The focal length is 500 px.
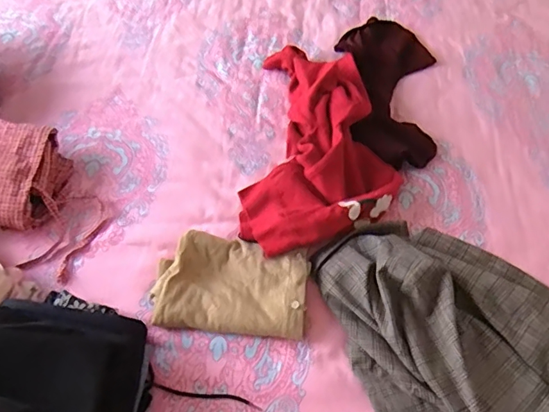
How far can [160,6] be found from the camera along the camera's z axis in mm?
1284

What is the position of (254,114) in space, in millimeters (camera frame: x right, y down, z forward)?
(-41, -193, 1055)

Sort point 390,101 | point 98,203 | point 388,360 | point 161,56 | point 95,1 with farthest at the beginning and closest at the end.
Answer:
point 95,1
point 161,56
point 390,101
point 98,203
point 388,360

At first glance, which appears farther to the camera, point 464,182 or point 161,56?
point 161,56

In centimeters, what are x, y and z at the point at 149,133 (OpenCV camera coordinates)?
(-25.5, -14.8, 101.6)

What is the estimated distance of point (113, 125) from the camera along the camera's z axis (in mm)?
1034

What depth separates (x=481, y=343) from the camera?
739 mm

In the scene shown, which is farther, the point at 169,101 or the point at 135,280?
the point at 169,101

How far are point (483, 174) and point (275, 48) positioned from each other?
1.802 feet

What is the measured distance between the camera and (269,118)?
1.048m

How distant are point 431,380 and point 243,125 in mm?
606

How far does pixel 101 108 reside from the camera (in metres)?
1.068

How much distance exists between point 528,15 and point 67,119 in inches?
44.39

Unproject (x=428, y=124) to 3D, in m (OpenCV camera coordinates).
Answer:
(0.317, -0.168, 1.027)

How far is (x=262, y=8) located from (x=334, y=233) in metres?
0.728

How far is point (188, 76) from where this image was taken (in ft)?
3.710

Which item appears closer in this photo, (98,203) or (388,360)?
(388,360)

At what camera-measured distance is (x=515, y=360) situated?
28.65 inches

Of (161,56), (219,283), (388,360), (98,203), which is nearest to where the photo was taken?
(388,360)

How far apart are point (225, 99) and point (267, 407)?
0.641 m

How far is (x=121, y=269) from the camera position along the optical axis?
84.0 cm

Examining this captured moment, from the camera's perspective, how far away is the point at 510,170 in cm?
96.8

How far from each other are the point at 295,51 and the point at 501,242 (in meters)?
0.569
